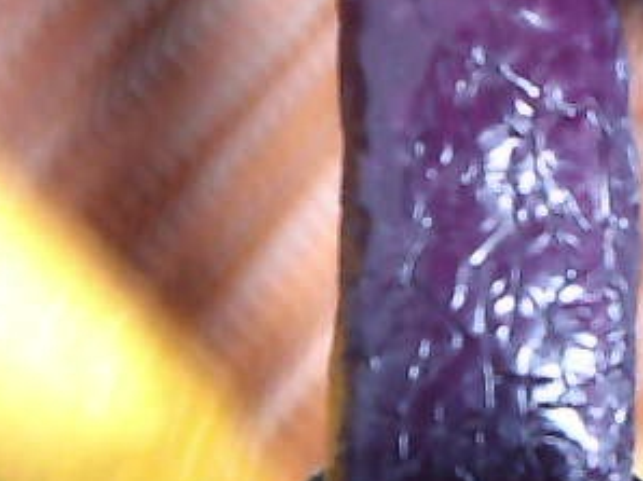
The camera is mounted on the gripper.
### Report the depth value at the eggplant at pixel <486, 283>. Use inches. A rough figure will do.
4 inches

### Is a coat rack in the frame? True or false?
False

